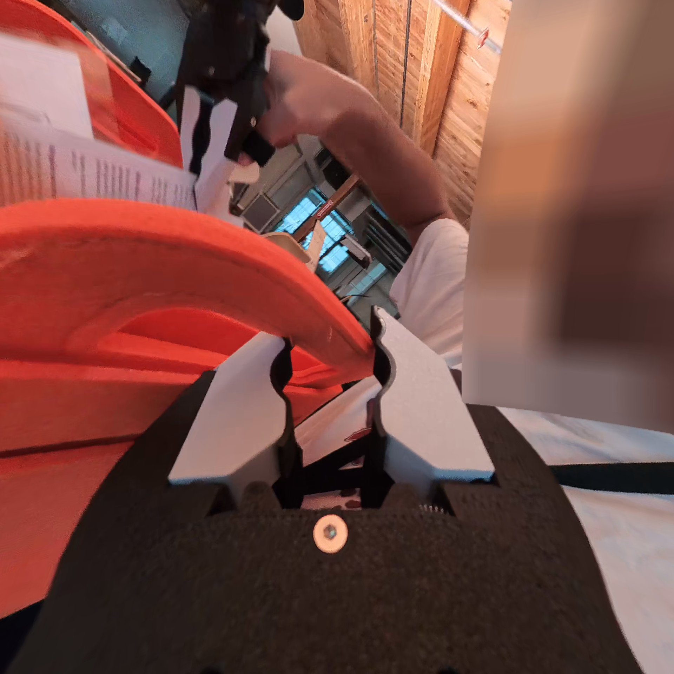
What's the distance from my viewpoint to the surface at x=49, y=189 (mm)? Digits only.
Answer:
205
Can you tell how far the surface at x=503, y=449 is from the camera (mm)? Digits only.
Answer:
68
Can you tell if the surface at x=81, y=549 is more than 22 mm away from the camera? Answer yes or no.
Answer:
yes
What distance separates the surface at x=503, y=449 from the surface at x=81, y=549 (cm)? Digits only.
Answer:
8.9
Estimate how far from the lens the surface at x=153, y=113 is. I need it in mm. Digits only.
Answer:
316
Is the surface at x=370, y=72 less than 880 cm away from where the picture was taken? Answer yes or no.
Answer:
yes
